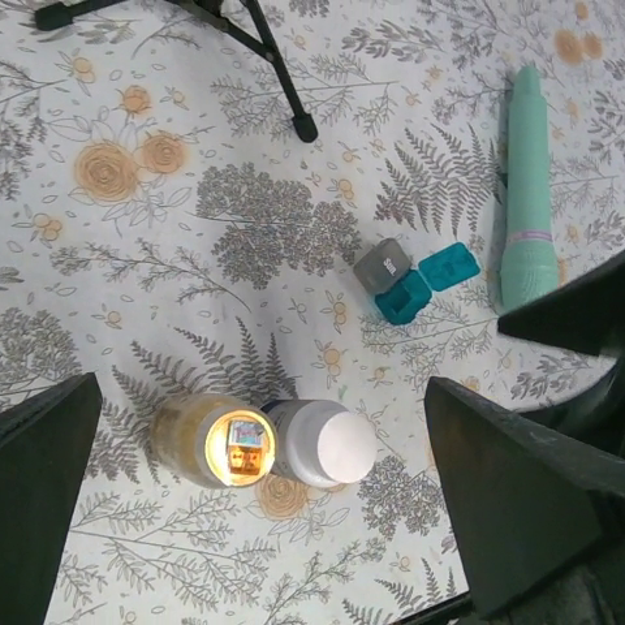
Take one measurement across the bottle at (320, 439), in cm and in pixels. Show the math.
Actual size ≈ 4.8 cm
Edge pixels: (320, 400), (320, 487)
Size in pixels = 487 − 400 = 87 px
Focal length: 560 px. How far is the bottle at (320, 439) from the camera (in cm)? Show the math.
Distance from the camera = focal length × actual size ÷ size in pixels = 560 × 4.8 ÷ 87 = 30.9 cm
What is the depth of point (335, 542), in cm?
39.1
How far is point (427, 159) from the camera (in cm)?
47.0
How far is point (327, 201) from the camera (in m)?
0.423
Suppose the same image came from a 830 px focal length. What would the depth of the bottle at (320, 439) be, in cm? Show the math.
Distance from the camera = focal length × actual size ÷ size in pixels = 830 × 4.8 ÷ 87 = 45.8 cm
